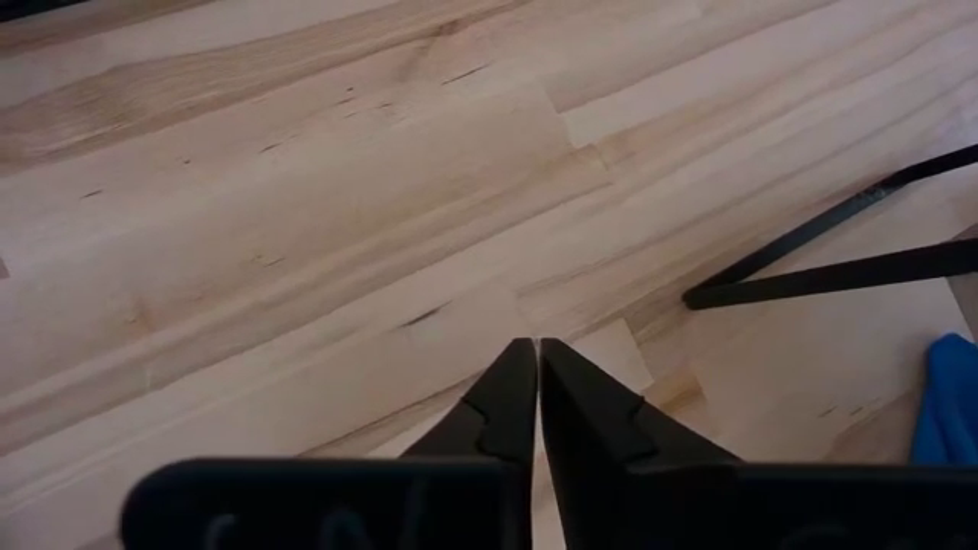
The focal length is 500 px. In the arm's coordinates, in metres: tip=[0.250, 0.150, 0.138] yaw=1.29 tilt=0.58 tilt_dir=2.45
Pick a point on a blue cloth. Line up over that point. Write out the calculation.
Blue cloth: at (945, 436)
Where the gripper would land: (439, 367)
Error right in the picture ≈ 0.319 m
Error up in the picture ≈ -0.043 m
Picture right, in the arm's axes = (cos(yaw), sin(yaw)) = (cos(1.29), sin(1.29)) = (0.277, 0.961)
Picture up, in the arm's axes = (-sin(yaw), cos(yaw)) = (-0.961, 0.277)
Move = error right × picture right + error up × picture up = 0.319 × (0.277, 0.961) + (-0.043) × (-0.961, 0.277) = (0.130, 0.295) m
Goal = tip + move = (0.250, 0.150) + (0.130, 0.295) = (0.380, 0.445) m
Length of the move = √(0.130² + 0.295²) = 0.322 m
Lined up to begin with (within 0.02 m)? 0.322 ≥ 0.02, so no
